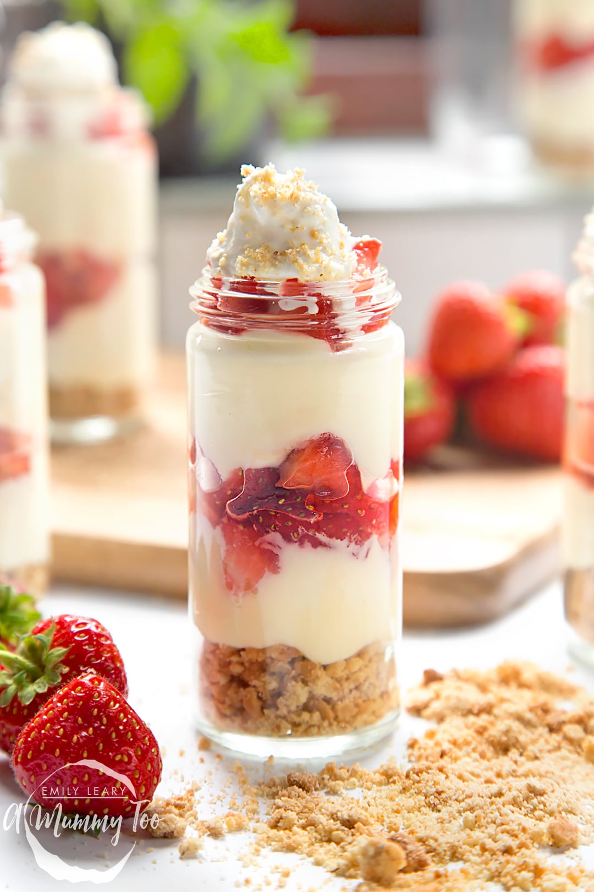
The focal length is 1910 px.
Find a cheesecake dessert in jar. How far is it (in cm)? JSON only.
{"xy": [294, 477], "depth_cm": 45.1}
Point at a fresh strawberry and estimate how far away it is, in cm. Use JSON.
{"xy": [86, 752], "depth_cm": 42.8}
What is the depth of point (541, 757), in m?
0.47
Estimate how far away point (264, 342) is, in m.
0.45
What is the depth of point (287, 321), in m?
0.45
